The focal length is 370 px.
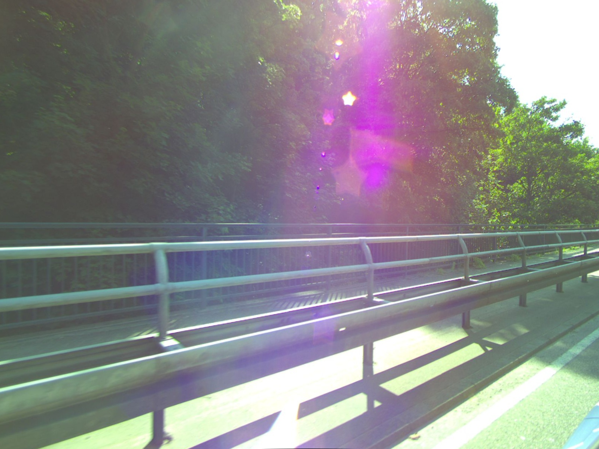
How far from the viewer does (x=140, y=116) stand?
23.1 ft

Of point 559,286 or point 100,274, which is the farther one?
point 559,286

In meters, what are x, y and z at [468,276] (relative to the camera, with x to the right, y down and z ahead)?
(3.88, 1.15, 8.43)

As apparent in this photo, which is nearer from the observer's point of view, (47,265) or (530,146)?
(47,265)

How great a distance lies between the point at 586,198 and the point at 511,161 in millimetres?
6348

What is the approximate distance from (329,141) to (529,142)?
23.3m

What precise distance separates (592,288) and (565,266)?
211 centimetres

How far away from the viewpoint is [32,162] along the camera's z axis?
7280 mm

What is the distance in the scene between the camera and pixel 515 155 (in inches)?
1080

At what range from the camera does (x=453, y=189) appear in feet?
57.9

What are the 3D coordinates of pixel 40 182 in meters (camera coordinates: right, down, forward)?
(-4.77, -0.76, 7.00)

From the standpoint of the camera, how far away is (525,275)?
512 cm

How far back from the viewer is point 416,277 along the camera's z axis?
7971mm

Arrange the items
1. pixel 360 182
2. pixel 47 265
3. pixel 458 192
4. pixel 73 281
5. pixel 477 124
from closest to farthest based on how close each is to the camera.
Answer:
pixel 73 281, pixel 47 265, pixel 360 182, pixel 458 192, pixel 477 124

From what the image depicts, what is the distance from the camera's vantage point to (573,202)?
24386 mm

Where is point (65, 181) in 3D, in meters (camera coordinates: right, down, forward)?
(-4.93, -0.88, 7.99)

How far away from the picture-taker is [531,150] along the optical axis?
2694 centimetres

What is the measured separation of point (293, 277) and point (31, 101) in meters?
8.58

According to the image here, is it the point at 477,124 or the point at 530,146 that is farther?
the point at 530,146

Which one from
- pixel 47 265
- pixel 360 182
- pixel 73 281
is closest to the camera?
pixel 73 281

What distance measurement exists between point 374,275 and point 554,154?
20.5 meters

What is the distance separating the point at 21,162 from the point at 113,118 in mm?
2577

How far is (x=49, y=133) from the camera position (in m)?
6.92
